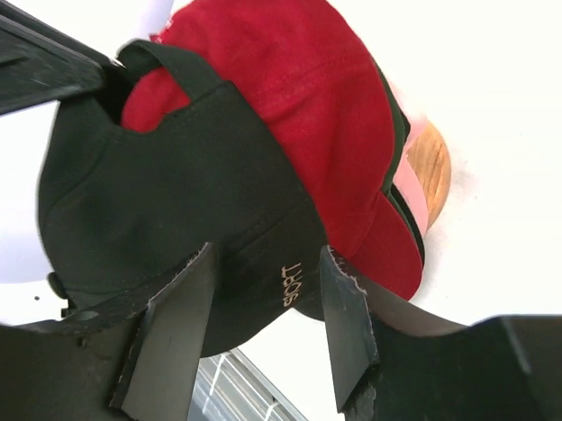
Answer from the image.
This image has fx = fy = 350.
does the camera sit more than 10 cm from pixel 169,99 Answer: Yes.
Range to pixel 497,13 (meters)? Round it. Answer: 0.31 m.
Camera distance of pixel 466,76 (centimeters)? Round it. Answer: 32 cm.
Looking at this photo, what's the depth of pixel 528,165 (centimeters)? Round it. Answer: 28 cm.
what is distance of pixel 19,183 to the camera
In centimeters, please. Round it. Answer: 70 cm.
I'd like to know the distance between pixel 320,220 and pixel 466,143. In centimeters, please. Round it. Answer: 21 cm.
